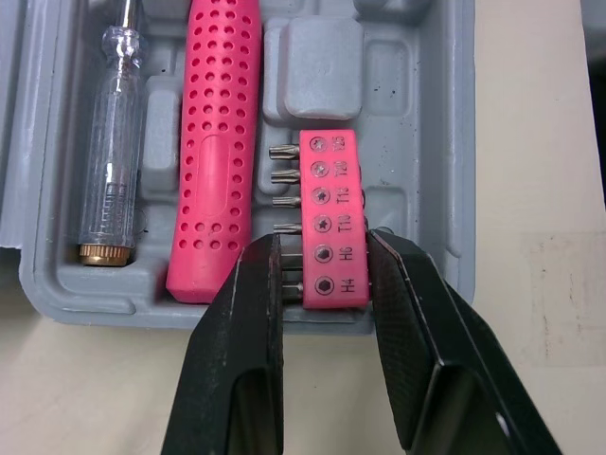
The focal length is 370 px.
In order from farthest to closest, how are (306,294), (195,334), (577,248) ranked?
(577,248)
(306,294)
(195,334)

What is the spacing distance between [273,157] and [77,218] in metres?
0.057

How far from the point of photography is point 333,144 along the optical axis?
4.01 inches

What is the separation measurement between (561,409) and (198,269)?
0.380ft

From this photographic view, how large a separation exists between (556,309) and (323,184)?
0.083 m

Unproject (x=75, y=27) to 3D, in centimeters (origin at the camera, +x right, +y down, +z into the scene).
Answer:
(-6.3, -5.5, 10.2)

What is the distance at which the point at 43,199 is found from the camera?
9.8cm

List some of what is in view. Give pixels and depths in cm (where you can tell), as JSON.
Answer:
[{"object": "clear test pen", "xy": [115, 142]}, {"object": "pink bit holder", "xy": [330, 189], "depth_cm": 10.0}]

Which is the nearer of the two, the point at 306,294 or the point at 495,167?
the point at 306,294

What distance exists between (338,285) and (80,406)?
0.291 ft

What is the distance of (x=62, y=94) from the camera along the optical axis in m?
0.101

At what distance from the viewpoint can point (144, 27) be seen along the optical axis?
109 millimetres

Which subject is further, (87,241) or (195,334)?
(87,241)

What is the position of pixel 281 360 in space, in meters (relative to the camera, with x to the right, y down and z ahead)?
(-0.004, 0.024, 0.066)

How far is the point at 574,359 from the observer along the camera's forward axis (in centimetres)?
11.3

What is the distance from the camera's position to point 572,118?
118 mm

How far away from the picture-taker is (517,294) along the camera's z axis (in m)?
0.114

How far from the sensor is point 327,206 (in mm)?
98
